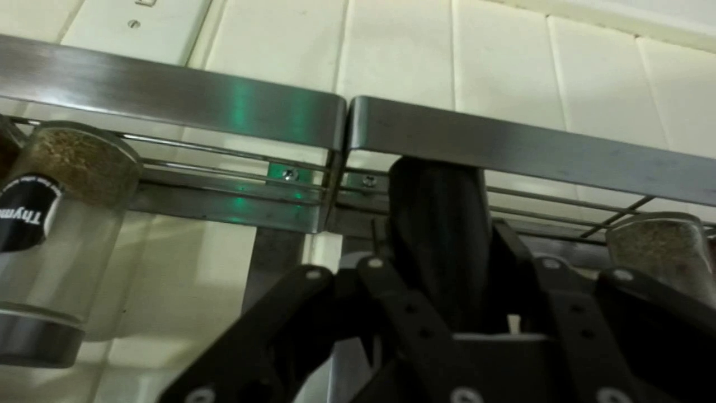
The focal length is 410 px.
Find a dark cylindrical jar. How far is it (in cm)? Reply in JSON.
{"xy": [439, 224], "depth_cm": 14.0}
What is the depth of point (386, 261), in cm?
12.8
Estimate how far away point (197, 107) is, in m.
0.140
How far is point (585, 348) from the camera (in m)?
0.083
